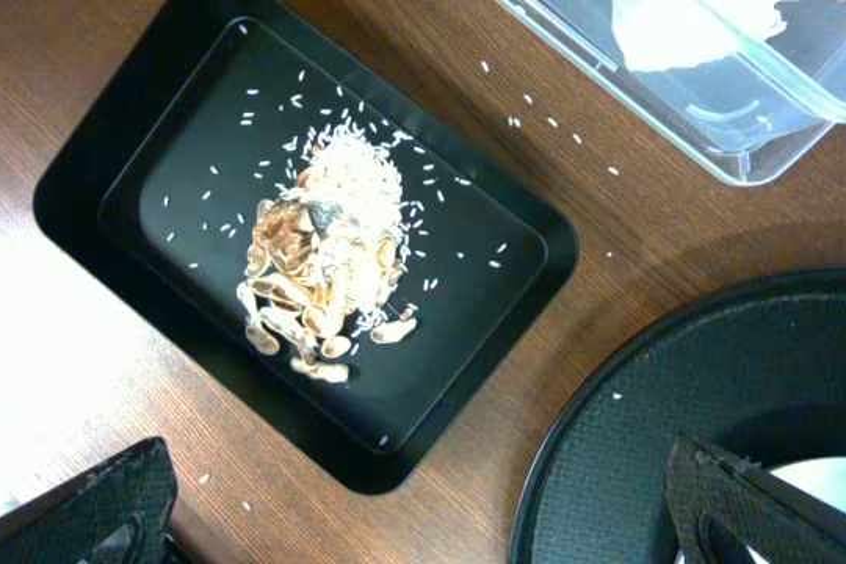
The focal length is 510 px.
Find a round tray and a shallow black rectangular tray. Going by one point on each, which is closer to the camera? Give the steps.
Round tray: pixel (776, 370), depth ~ 29.0 cm
Shallow black rectangular tray: pixel (160, 146), depth ~ 32.6 cm
Compare the depths: 29.0 < 32.6
Closer to the camera: round tray
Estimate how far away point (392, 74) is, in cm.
31.5
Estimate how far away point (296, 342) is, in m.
0.313
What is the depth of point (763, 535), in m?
0.069
